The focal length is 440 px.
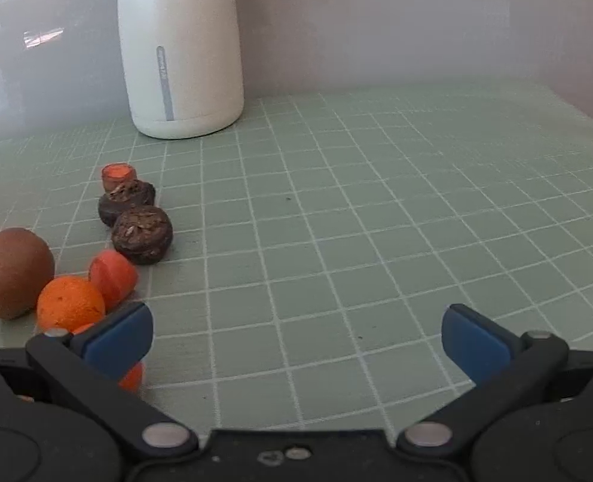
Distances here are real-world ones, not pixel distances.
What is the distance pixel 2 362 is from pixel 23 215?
12.47 inches

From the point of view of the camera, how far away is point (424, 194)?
336 mm

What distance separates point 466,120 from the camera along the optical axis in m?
0.456

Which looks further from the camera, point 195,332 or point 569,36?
point 569,36

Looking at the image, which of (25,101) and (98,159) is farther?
(25,101)

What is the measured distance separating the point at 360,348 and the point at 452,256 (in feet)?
0.320

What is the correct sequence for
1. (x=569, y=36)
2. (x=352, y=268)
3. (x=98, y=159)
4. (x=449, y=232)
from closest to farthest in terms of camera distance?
1. (x=352, y=268)
2. (x=449, y=232)
3. (x=98, y=159)
4. (x=569, y=36)

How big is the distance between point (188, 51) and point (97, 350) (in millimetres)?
361

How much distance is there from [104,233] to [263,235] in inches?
4.74

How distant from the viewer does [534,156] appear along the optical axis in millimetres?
378

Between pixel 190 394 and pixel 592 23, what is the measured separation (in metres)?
0.777

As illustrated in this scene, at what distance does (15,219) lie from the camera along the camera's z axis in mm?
329

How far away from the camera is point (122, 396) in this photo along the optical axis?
6.7 cm

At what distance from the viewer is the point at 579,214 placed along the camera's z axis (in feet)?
0.977

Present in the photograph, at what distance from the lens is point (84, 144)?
0.446 meters

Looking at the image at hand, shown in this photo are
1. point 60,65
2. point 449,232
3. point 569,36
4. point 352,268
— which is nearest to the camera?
point 352,268

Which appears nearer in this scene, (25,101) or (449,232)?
(449,232)

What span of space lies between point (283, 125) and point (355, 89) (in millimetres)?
147

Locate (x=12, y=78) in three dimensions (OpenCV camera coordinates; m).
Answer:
(-0.377, -0.205, 0.472)

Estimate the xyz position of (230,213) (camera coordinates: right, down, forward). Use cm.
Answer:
(-4.9, -2.0, 32.7)

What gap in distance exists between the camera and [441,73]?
0.569 meters

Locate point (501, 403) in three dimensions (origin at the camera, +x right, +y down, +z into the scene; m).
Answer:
(0.033, 0.027, 0.064)

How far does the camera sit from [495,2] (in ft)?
1.705
